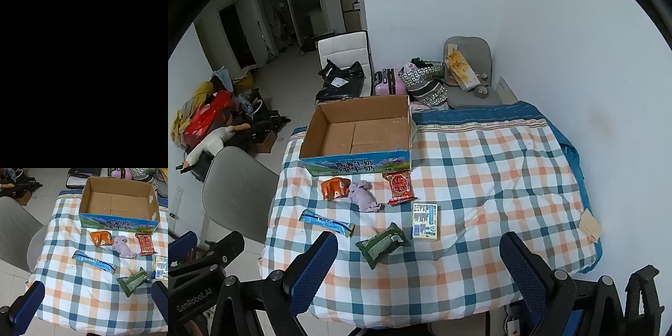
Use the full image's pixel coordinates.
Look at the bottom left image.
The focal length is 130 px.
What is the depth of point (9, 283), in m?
1.217
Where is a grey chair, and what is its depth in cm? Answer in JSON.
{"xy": [9, 231], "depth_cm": 70.9}
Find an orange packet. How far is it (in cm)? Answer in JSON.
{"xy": [101, 238], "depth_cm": 56.7}
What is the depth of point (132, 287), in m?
0.456
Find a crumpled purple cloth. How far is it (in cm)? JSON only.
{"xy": [122, 246], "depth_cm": 54.9}
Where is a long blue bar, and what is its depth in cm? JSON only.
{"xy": [94, 262], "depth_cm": 51.8}
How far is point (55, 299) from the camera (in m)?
0.457
